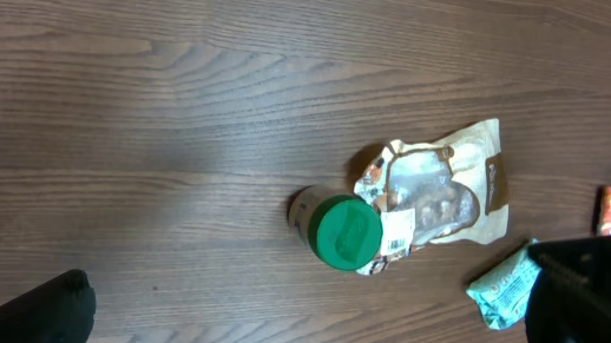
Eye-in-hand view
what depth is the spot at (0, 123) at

That's 31 cm.

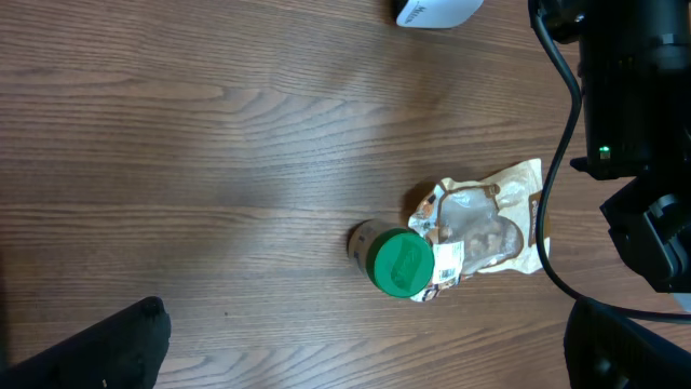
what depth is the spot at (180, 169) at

That's 35 cm.

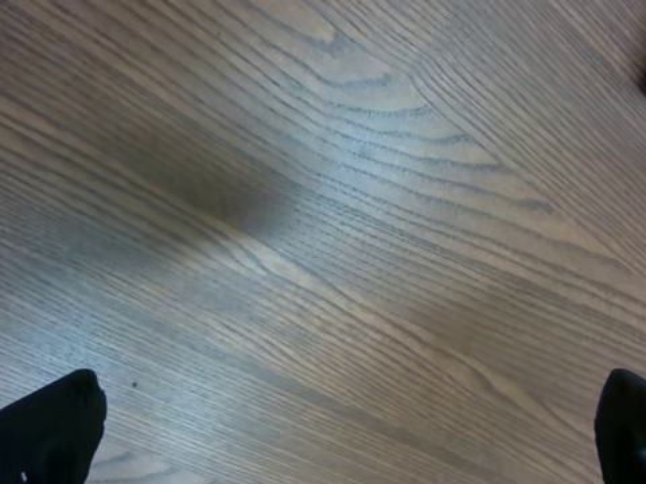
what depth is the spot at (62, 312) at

That's 25 cm.

